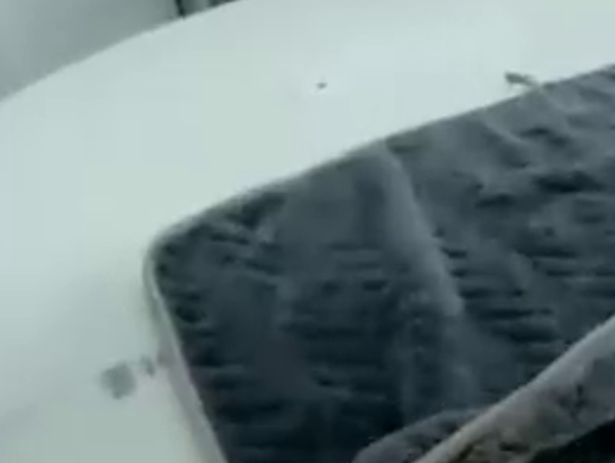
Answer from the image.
(1) Could you tell me how far apart the surface at (499, 3) and the surface at (383, 347) really are? A rough figure will do.
Solution: Best guess: 61 cm.
(2) Looking at this photo, what's the depth of the surface at (499, 3)? A rough figure will do.
Solution: Approximately 63 cm.
(3) Based on this photo, what's the distance between the surface at (559, 290) and the surface at (385, 411)? A rough figure will do.
Solution: It's about 10 cm.
(4) the surface at (252, 188) or the surface at (383, 347) nearer to camera
Solution: the surface at (383, 347)
(5) Can you tell me whether the surface at (385, 411) or the surface at (445, 250) is closer to the camera?
Solution: The surface at (385, 411).
(6) Measure how far the surface at (468, 212) and the surface at (252, 188) are from each other. A rough figure will do.
Solution: Estimated: 15 cm.
(7) From where this photo was taken, how far away is the surface at (468, 212)? A rough figure will do.
Solution: 27 cm or so.
